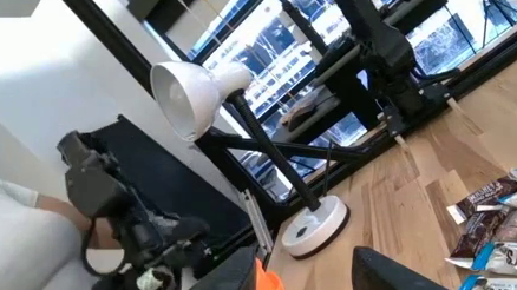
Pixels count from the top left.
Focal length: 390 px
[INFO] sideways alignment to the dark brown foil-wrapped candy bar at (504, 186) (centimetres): right by 21.7
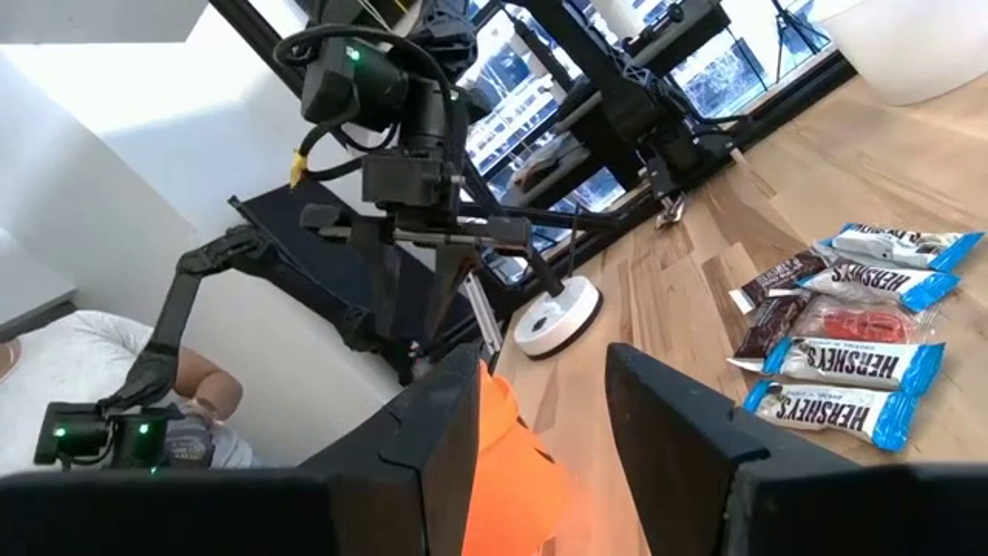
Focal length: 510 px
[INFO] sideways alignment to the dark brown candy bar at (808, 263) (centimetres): right by 22.7
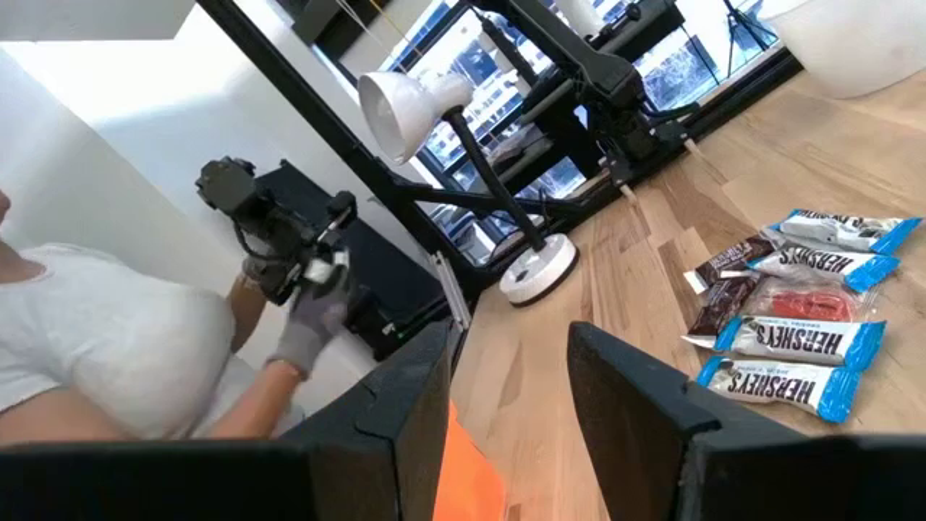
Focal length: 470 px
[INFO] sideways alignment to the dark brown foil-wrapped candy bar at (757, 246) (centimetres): right by 21.9
